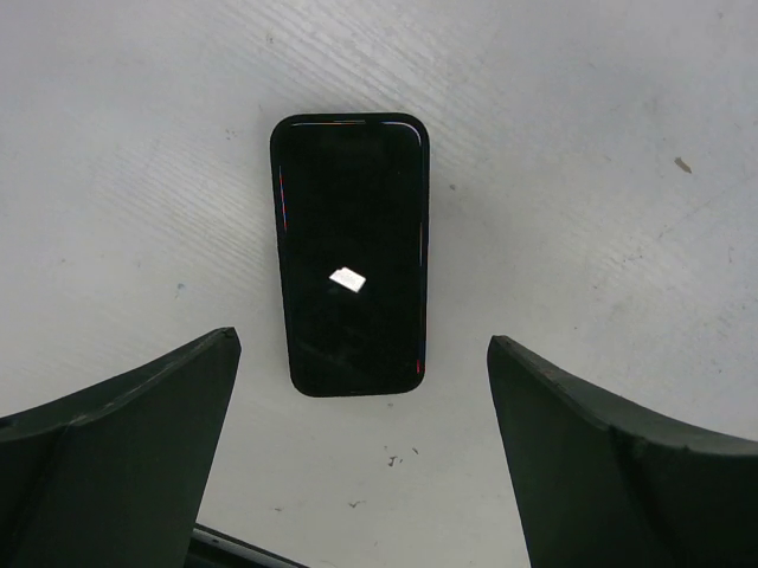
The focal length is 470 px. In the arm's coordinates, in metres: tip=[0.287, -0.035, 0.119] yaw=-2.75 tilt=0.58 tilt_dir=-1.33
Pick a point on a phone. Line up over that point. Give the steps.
Phone: pixel (348, 172)
Where the gripper would land: (351, 265)
Offset right in the image ~ 0.000 m
Offset up in the image ~ 0.047 m
Image right, in the arm's axes = (cos(yaw), sin(yaw)) = (cos(-2.75), sin(-2.75)) = (-0.924, -0.382)
Image up, in the arm's axes = (-sin(yaw), cos(yaw)) = (0.382, -0.924)
Move = offset right * image right + offset up * image up = 0.000 * (-0.924, -0.382) + 0.047 * (0.382, -0.924) = (0.018, -0.043) m
Goal = tip + move = (0.287, -0.035) + (0.018, -0.043) = (0.305, -0.078) m
Length of the move = sqrt(0.018**2 + (-0.043)**2) = 0.047 m
Already lined up (within 0.02 m)? 0.047 >= 0.02, so no
